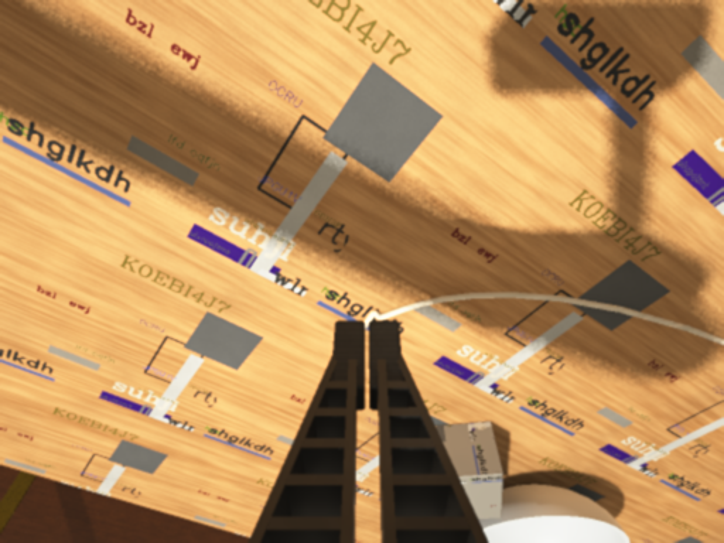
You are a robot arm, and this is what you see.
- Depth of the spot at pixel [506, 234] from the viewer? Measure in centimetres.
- 21.5 cm.
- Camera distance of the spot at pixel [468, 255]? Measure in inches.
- 8.8 in from the camera.
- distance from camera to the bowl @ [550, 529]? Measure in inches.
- It's 15.3 in away.
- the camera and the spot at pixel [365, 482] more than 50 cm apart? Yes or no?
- No
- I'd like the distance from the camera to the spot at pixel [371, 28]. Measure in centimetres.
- Approximately 16.2 cm.
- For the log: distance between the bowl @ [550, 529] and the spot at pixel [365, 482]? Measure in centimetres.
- Estimated: 17.3 cm.
